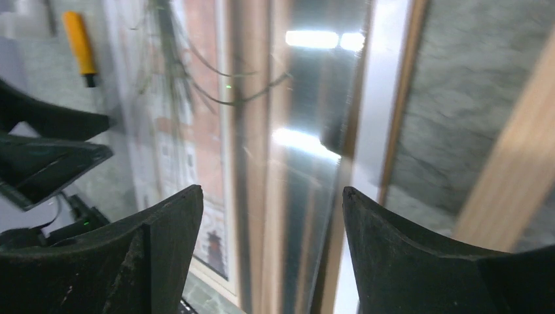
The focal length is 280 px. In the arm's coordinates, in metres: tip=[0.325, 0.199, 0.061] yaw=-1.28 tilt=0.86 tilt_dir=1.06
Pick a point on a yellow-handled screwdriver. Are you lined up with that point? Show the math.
Yellow-handled screwdriver: pixel (76, 31)
Going straight down, the gripper lands at: (318, 169)
Error right in the image ≈ -0.334 m
Error up in the image ≈ 0.108 m
Image right, in the arm's axes = (cos(yaw), sin(yaw)) = (cos(-1.28), sin(-1.28)) = (0.287, -0.958)
Image up, in the arm's axes = (-sin(yaw), cos(yaw)) = (0.958, 0.287)
Move = error right × image right + error up × image up = -0.334 × (0.287, -0.958) + 0.108 × (0.958, 0.287) = (0.008, 0.351) m
Target = tip + move = (0.325, 0.199) + (0.008, 0.351) = (0.333, 0.550) m
Distance to move = √(0.008² + 0.351²) = 0.351 m
Lined up (within 0.02 m)? 0.351 ≥ 0.02, so no
